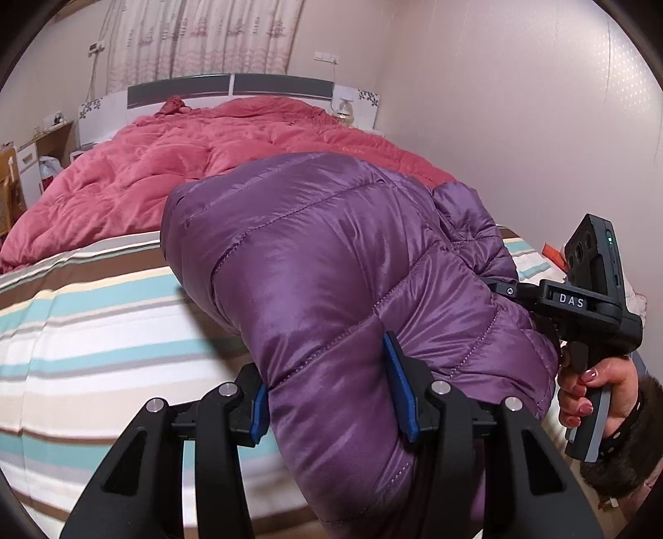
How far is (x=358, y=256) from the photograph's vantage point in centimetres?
12.6

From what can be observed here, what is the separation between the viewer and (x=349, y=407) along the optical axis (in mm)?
84

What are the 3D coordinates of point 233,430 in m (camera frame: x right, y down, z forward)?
(-0.030, 0.047, 0.064)

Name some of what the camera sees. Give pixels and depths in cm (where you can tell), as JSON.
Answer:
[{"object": "wall", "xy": [517, 103]}, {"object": "red quilt", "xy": [186, 165], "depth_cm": 61.7}, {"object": "striped bed sheet", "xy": [103, 331]}, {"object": "purple quilted puffer jacket", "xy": [331, 257], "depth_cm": 11.8}, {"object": "headboard", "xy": [232, 89], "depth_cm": 157.3}, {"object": "bedside cabinet", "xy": [37, 153]}]

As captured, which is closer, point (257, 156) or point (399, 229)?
point (399, 229)

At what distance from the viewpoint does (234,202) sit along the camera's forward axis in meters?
0.139

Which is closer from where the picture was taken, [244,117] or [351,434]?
[351,434]

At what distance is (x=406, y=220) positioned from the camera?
0.154 meters

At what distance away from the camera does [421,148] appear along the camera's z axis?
1802mm

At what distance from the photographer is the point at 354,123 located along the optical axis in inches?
86.43

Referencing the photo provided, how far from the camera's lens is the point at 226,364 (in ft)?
0.705

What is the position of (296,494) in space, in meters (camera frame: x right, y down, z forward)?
(-0.027, 0.170, 0.146)

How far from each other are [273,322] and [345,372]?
0.113 ft

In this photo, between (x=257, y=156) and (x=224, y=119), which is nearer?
(x=257, y=156)

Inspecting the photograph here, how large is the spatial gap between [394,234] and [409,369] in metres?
0.080

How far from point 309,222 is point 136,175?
752mm

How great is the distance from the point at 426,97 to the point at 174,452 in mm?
2305

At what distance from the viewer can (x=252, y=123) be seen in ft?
3.980
